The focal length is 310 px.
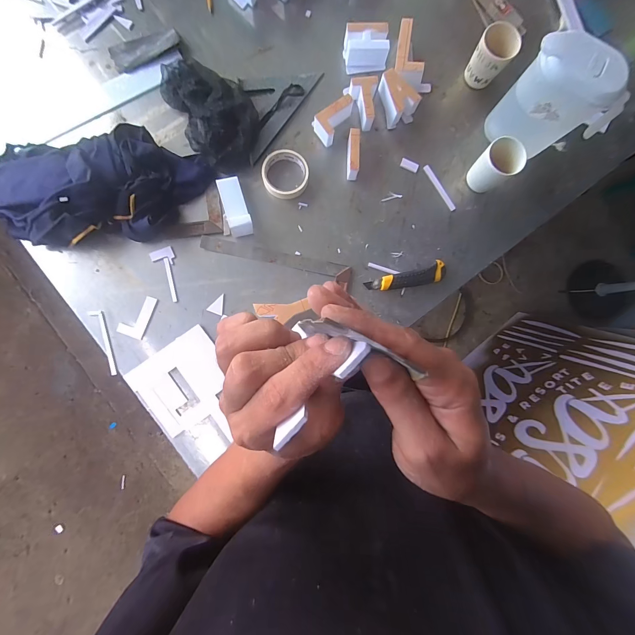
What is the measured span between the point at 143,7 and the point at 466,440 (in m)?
0.94

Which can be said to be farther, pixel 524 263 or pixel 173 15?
pixel 524 263

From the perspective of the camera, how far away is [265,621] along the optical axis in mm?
182

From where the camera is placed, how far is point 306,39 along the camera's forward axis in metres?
0.65

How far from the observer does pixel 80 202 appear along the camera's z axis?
54.8cm

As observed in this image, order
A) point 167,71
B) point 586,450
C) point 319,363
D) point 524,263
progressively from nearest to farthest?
point 319,363 → point 167,71 → point 586,450 → point 524,263

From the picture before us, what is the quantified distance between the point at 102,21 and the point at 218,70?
24.7 cm

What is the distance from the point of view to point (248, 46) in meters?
0.65

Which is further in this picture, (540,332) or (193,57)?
(540,332)

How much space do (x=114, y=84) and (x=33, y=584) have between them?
2.00 meters

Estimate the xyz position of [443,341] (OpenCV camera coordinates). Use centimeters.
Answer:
(58.8, 11.1, 143.2)

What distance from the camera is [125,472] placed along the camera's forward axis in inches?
52.90

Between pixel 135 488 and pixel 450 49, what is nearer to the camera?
pixel 450 49

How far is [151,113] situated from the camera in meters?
0.62

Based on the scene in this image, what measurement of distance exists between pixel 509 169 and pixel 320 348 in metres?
0.63

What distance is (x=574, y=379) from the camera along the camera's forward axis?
1.04 meters

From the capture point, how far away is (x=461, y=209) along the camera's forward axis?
0.65m

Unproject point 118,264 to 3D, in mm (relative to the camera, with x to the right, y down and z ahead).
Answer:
(-386, -105, 606)

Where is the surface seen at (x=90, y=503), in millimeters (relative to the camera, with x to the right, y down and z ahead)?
(-972, 793, 1354)

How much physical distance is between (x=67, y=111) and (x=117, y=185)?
210 millimetres

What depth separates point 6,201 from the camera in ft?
1.85

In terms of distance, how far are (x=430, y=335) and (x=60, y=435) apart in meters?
1.67

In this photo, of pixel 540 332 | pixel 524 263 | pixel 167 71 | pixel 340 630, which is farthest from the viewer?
pixel 524 263
